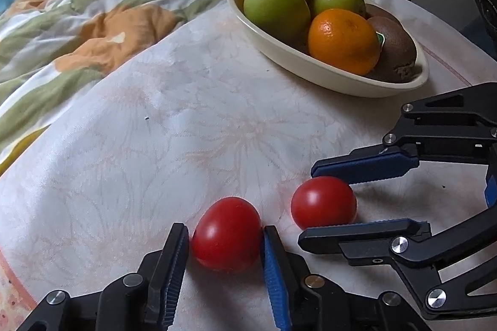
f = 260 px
<question>Which object has less sideways clearance from the picture's right border, the small orange fruit seen at <343, 41> or the small red tomato seen at <227, 235>?</question>
<answer>The small orange fruit.</answer>
<question>If a person has spotted the small red tomato seen at <227, 235>, is looking leftward in the picture the right advice for finding the small orange fruit seen at <343, 41>?</question>
<answer>No.</answer>
<question>A robot reported the small orange fruit seen at <343, 41> as the more distant object compared with the small red tomato seen at <227, 235>. Was that report accurate?</question>
<answer>Yes.</answer>
